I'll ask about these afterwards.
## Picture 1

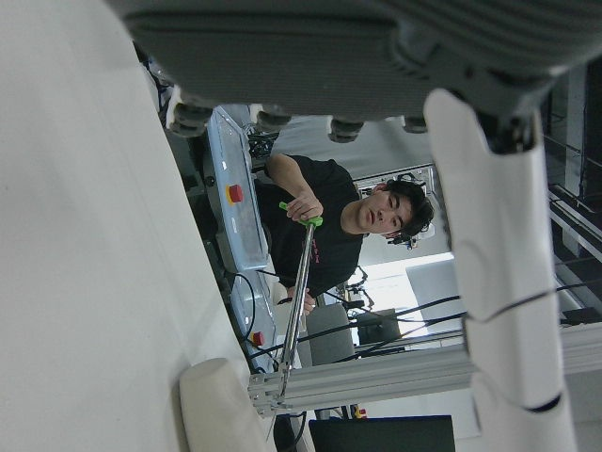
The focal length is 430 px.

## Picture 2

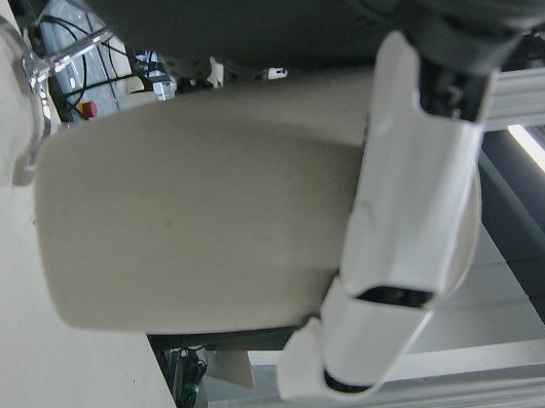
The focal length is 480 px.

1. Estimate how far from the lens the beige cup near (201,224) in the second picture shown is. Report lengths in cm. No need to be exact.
Depth: 13 centimetres.
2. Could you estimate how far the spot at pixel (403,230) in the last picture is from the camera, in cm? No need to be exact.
Roughly 11 centimetres.
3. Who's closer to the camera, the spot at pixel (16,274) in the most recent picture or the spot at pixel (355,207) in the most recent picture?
The spot at pixel (355,207) in the most recent picture is in front.
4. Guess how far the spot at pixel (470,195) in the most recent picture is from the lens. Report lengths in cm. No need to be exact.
Looks like 17 centimetres.
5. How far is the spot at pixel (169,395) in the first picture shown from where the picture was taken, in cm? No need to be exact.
I'd estimate 44 centimetres.
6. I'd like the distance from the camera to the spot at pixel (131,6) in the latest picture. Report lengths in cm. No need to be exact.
The spot at pixel (131,6) in the latest picture sits about 11 centimetres away.
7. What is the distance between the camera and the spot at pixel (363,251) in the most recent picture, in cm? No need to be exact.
I'd say 11 centimetres.
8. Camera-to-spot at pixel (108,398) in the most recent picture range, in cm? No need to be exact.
Somewhere near 63 centimetres.
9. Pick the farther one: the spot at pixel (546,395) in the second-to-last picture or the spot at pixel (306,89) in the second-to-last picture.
The spot at pixel (546,395) in the second-to-last picture lies farther out.
